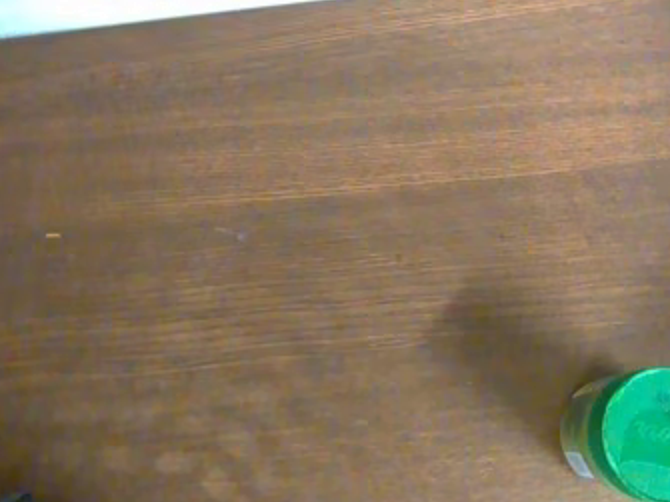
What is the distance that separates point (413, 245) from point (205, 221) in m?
0.140

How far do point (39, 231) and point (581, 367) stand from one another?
0.369m

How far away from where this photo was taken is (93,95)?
0.479 metres

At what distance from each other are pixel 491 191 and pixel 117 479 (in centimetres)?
30.1

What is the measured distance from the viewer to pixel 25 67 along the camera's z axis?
0.492 m

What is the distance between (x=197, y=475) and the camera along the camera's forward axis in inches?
15.64

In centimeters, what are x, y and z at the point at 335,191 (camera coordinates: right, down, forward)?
(0.1, -4.0, 44.1)

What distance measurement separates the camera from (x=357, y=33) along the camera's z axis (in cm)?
47.2

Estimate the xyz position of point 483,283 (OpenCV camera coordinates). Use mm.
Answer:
(95, 21, 413)

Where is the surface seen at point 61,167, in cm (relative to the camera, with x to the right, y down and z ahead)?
(-19.0, -5.8, 46.6)

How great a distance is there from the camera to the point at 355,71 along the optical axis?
1.522 ft

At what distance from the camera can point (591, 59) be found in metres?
0.449

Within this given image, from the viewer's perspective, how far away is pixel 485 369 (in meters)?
0.398

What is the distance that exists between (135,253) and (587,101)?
12.69 inches

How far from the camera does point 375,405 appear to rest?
1.307 ft

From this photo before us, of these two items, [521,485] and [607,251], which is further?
[607,251]

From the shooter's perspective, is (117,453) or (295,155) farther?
(295,155)

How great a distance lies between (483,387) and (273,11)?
0.304m

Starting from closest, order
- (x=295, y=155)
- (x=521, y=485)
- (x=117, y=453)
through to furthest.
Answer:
1. (x=521, y=485)
2. (x=117, y=453)
3. (x=295, y=155)

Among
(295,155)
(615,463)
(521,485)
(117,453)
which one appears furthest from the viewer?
(295,155)

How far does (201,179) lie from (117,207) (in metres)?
0.060

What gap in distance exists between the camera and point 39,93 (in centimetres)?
48.4

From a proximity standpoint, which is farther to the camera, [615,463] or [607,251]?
[607,251]
